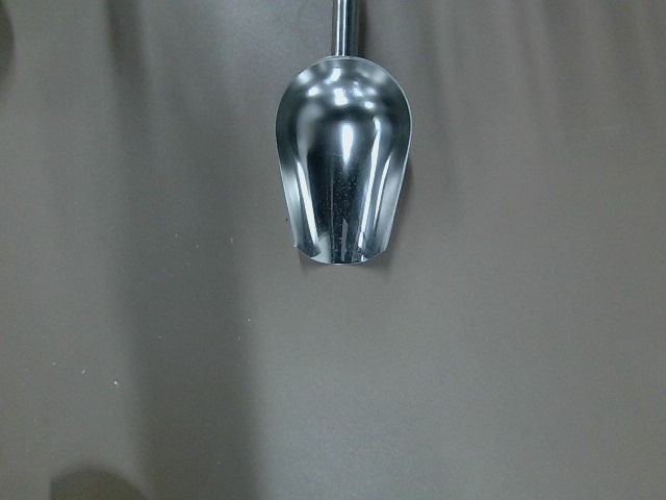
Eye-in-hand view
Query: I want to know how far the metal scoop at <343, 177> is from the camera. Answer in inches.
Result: Its depth is about 13.5 inches.
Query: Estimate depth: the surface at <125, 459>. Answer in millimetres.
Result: It's 370 millimetres away.
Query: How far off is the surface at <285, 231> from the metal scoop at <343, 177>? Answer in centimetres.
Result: It comes to 6.6 centimetres.
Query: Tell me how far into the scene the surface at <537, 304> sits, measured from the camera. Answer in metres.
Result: Close to 0.372 metres.
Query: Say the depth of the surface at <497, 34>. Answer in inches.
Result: Looks like 14.8 inches.
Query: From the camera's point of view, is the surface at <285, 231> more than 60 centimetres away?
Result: no
